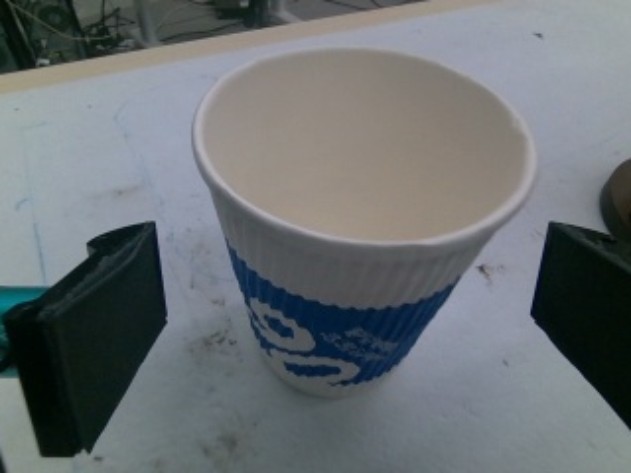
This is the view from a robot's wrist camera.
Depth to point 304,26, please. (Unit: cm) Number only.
36.2
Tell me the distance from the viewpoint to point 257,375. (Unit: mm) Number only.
153
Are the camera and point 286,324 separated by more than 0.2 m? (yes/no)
No.
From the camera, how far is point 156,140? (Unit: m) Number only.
0.244
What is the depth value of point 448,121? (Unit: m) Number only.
0.125
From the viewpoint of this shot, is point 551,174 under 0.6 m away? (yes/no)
Yes.
